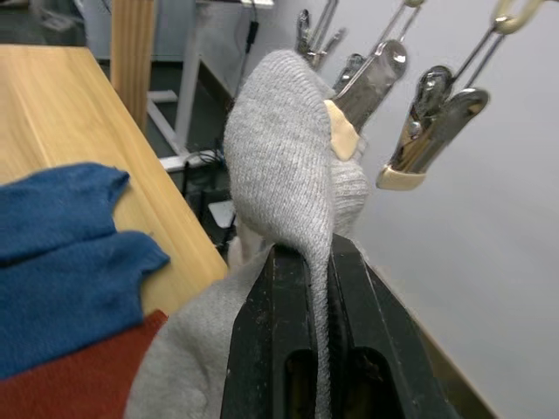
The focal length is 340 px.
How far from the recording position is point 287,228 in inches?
3.06

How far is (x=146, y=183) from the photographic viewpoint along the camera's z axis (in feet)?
1.14

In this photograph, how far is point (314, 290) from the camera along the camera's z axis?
0.07 meters

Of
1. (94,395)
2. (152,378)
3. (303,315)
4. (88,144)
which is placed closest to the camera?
(303,315)

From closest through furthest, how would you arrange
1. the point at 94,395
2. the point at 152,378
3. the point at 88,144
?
the point at 152,378
the point at 94,395
the point at 88,144

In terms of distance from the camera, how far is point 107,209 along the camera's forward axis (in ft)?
1.00

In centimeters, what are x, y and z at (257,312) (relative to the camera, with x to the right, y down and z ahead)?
(-0.4, 2.1, 6.8)

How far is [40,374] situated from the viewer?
0.20 metres

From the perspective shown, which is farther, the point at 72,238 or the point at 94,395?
the point at 72,238

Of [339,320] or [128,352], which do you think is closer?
[339,320]

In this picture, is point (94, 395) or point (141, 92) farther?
point (141, 92)

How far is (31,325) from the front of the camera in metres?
0.22

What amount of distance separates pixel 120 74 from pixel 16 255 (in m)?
0.28

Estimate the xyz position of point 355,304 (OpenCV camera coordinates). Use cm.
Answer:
(1.4, 1.9, 6.5)

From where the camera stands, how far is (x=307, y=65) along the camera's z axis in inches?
4.16

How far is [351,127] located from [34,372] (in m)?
0.23

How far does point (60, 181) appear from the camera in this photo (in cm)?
30.9

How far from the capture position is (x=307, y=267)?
7.6 cm

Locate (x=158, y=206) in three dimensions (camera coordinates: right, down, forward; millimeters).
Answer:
(-118, 1, 333)

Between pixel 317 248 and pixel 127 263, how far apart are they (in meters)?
0.24

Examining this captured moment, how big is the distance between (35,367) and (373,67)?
25.2 cm

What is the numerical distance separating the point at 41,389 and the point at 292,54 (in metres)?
0.23
